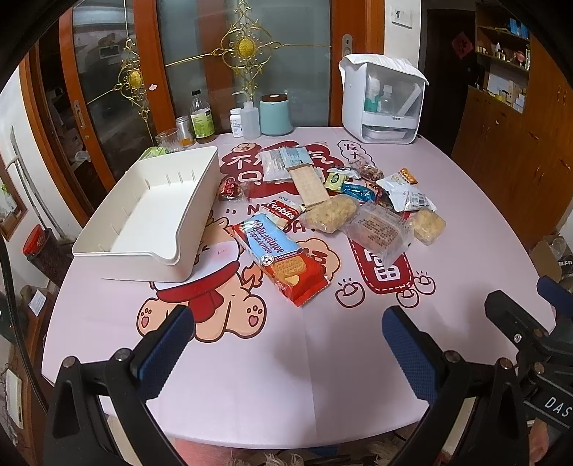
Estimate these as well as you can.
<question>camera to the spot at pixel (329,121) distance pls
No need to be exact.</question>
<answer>80cm</answer>
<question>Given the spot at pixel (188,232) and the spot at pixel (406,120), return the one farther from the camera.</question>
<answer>the spot at pixel (406,120)</answer>
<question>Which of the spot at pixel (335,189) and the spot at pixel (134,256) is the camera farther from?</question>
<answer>the spot at pixel (335,189)</answer>
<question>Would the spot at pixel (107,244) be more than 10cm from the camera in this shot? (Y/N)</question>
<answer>Y</answer>
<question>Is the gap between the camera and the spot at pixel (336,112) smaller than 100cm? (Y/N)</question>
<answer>Y</answer>
